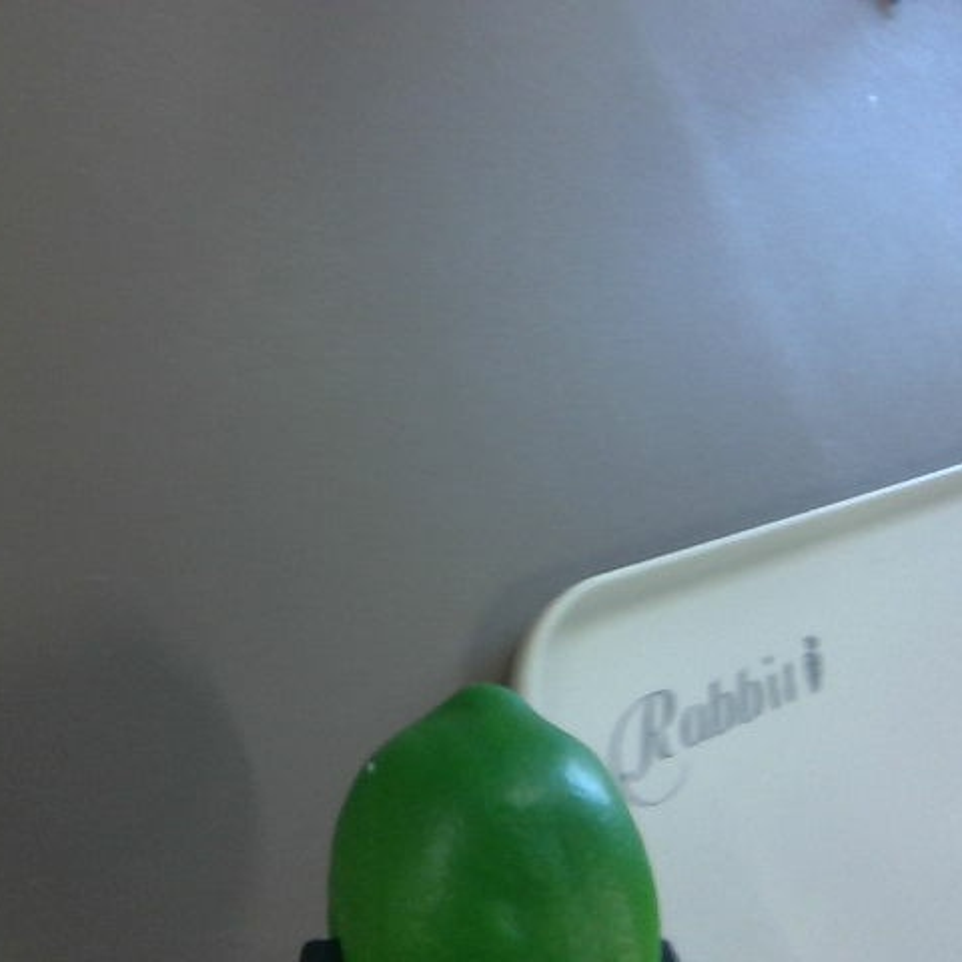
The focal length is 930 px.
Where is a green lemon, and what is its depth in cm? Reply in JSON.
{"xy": [490, 846], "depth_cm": 13.2}
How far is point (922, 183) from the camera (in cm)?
40.3
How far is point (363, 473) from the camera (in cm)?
25.3
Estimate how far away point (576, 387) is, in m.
0.292
